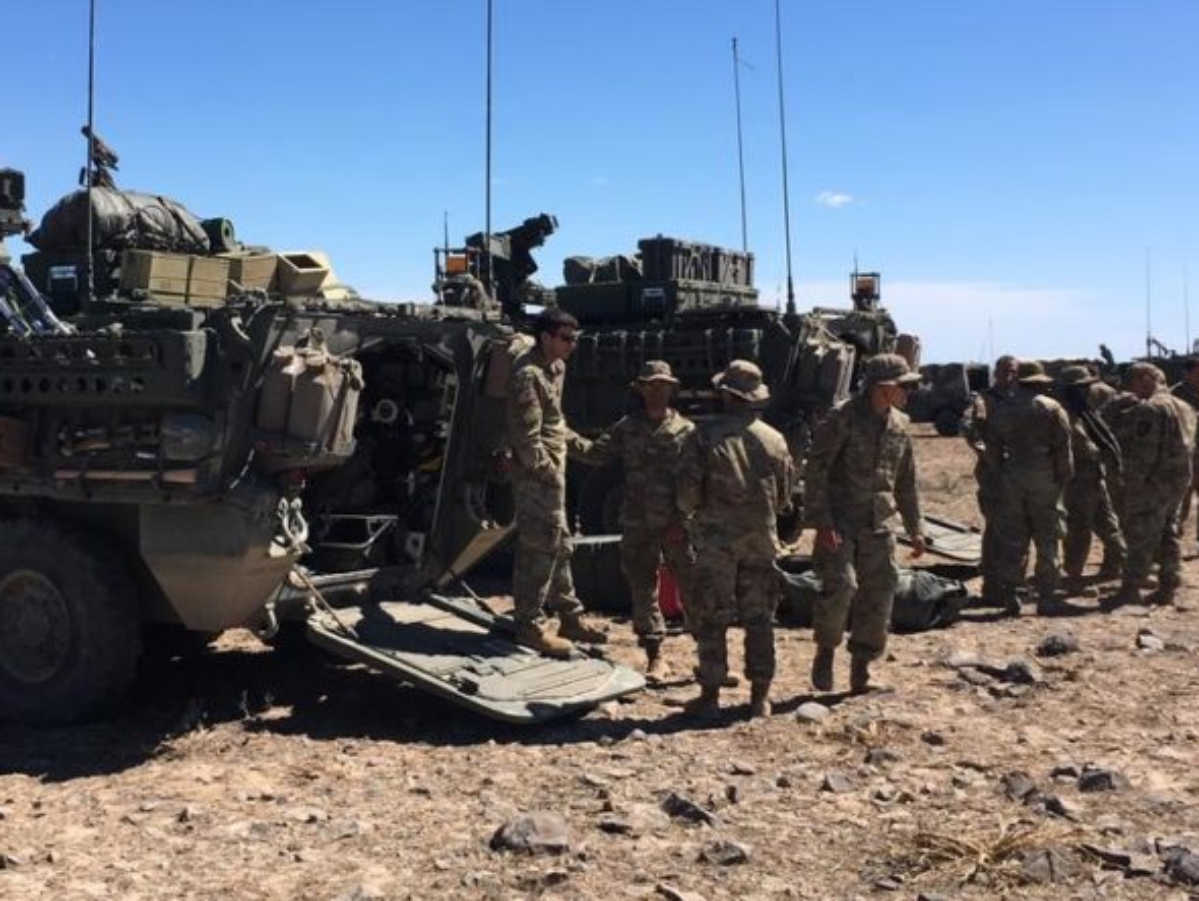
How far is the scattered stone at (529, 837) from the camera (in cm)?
617.2
